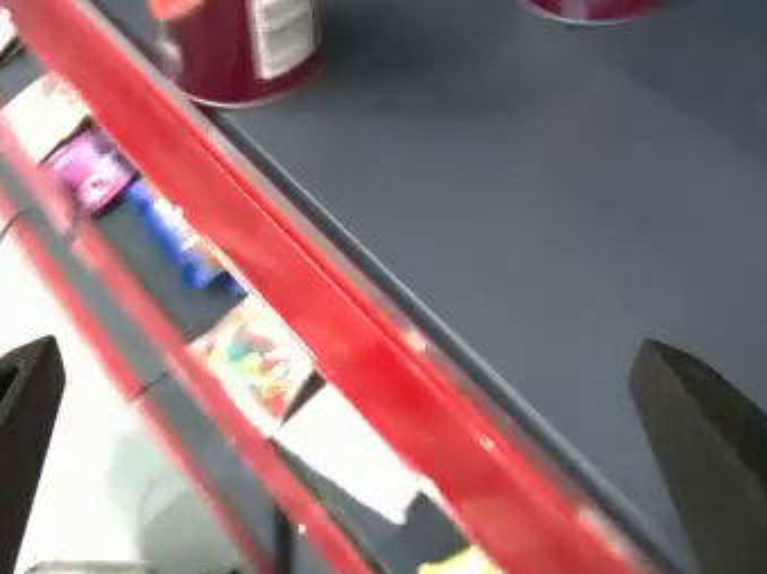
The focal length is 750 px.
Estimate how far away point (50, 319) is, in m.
1.361
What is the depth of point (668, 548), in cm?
20.0
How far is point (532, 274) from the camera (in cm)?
24.5
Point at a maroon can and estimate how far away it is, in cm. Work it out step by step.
Pixel: (236, 25)
Edges: (159, 44), (317, 44)
Size in pixels = 317 - 159 = 158 px
Real size: about 5.7 cm
Depth = focal length * real size / size in pixels = 750 * 5.7 / 158 = 27.1 cm
